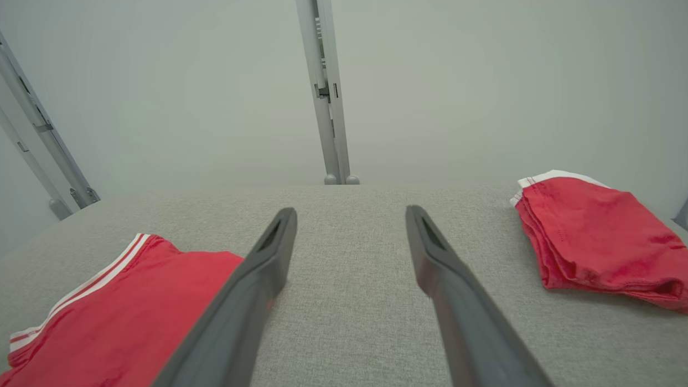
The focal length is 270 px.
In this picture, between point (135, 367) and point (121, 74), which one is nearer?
point (135, 367)

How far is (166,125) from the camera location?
0.85m

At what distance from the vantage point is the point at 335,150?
31.40 inches

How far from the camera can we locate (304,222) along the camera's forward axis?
397 millimetres

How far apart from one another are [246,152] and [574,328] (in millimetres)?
839

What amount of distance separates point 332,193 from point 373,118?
32.3cm

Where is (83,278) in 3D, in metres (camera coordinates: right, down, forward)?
(-0.351, 0.115, 0.351)

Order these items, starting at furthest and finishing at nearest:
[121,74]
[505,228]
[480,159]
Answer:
[121,74], [480,159], [505,228]

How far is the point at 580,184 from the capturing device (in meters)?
0.31

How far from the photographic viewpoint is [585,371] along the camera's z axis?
0.641 feet

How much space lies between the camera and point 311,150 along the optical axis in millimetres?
813

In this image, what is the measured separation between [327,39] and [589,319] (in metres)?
0.68

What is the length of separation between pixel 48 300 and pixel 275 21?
0.68 meters

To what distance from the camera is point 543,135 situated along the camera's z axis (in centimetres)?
65.7

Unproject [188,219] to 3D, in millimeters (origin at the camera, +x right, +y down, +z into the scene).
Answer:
(-256, 43, 445)

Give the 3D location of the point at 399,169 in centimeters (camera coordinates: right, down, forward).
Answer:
(15.7, -6.7, 77.4)

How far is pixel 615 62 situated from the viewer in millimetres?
555

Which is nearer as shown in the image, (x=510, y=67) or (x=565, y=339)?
(x=565, y=339)

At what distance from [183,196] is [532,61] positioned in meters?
0.79

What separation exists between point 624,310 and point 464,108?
20.86 inches

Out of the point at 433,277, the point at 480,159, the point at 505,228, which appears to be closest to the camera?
the point at 433,277

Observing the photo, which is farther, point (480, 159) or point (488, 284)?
point (480, 159)

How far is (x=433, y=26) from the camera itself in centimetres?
58.8
